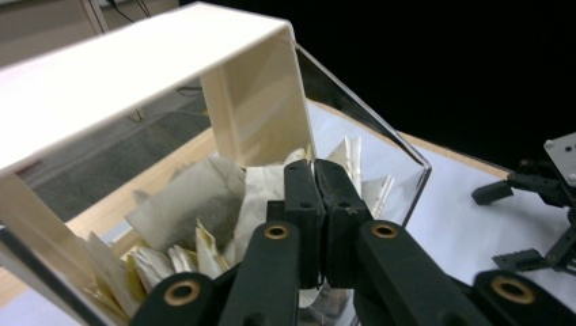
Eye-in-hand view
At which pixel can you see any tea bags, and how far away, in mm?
(193, 207), 144 millimetres
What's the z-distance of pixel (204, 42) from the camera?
127 millimetres
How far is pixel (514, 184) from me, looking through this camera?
341 millimetres
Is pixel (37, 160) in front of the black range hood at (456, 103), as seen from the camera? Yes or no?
Not in the image
